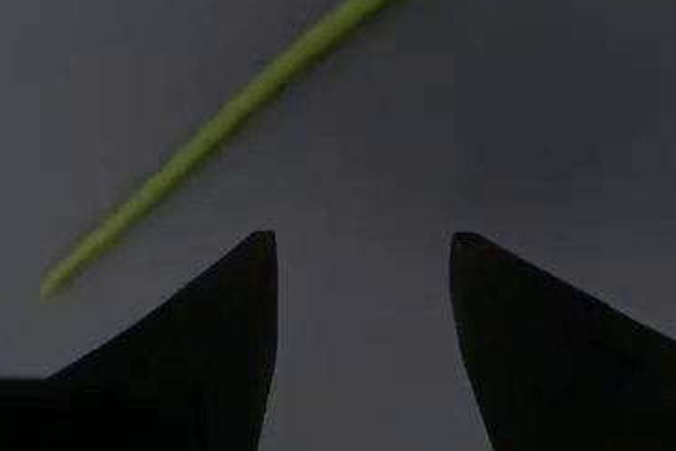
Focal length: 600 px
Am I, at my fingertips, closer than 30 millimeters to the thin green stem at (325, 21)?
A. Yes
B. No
B
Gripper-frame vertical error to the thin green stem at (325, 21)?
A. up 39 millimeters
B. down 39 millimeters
A
